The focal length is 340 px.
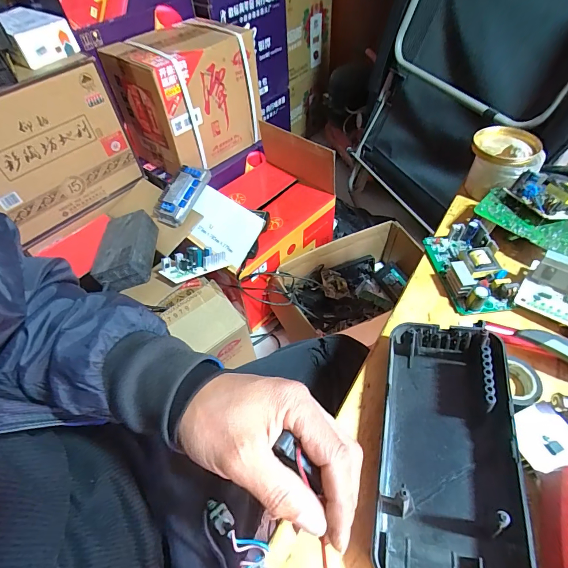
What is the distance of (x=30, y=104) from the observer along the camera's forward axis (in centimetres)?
70.8

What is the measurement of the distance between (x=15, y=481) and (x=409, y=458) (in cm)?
30.8

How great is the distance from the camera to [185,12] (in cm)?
89.6

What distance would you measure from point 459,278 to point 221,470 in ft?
1.131

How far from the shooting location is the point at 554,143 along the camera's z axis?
0.624 meters

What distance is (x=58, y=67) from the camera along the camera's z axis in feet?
2.414

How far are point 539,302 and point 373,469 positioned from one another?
0.843ft

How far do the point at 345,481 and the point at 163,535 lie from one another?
258 mm

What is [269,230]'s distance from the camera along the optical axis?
2.988ft

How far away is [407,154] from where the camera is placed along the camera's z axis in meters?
0.971

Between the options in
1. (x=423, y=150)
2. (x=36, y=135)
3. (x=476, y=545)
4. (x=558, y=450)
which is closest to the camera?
(x=476, y=545)

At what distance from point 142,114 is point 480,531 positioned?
3.280ft

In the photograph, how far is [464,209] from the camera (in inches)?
19.87

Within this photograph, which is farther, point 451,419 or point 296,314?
point 296,314

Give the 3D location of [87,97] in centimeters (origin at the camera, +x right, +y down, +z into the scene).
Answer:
(-44.5, -42.3, 77.3)

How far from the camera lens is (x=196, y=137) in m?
0.895

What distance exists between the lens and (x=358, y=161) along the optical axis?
3.809 ft

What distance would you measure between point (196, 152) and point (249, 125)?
0.187 meters

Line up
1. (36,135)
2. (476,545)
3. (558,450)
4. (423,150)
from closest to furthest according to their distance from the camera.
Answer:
(476,545)
(558,450)
(36,135)
(423,150)

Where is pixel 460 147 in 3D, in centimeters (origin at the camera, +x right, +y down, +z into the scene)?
(42.9, -33.1, 83.0)

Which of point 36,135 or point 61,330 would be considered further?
point 36,135

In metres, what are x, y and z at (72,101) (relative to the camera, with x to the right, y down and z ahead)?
(-0.469, -0.406, 0.759)

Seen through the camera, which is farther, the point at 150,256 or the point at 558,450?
the point at 150,256
